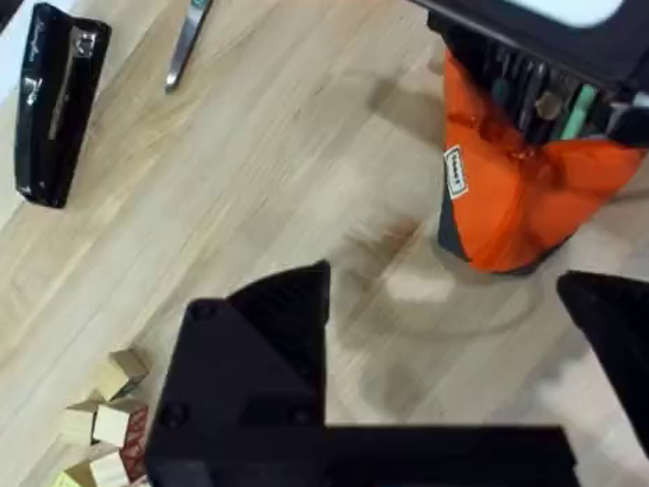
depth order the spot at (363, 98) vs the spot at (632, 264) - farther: the spot at (363, 98)
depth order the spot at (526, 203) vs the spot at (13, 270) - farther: the spot at (13, 270)
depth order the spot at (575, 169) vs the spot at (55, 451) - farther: the spot at (55, 451)
